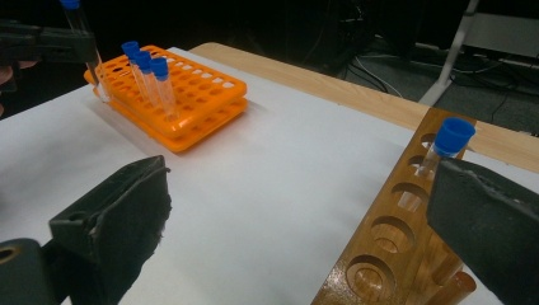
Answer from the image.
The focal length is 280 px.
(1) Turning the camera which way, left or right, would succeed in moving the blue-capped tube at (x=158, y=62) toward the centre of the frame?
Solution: left
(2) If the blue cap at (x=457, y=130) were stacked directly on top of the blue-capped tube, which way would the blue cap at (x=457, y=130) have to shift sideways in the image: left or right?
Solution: left
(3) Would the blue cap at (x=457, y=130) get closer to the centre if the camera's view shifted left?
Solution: no
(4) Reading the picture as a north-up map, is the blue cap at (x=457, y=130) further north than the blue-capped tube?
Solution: no
